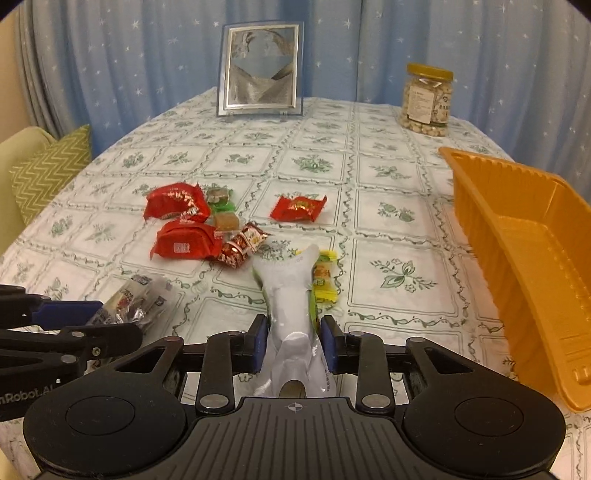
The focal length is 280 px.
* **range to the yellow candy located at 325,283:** 19.6 centimeters
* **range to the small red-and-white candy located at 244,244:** 21.6 centimeters
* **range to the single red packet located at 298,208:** 24.8 centimeters
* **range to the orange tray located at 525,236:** 23.7 centimeters
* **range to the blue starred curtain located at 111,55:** 67.0 centimeters
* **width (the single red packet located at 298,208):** 2.4 centimeters
